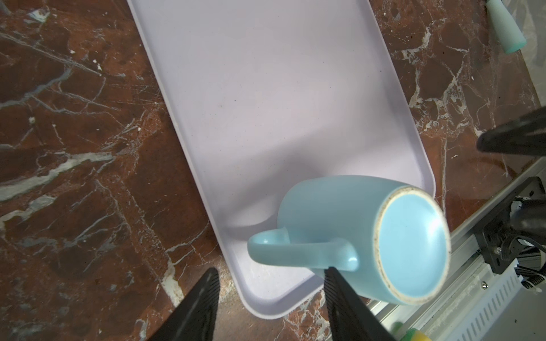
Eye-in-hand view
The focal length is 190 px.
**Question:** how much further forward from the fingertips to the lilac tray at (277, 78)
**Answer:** It's 0.164 m.

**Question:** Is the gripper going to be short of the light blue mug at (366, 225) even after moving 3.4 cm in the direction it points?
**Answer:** nope

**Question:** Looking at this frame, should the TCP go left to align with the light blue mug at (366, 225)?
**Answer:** nope

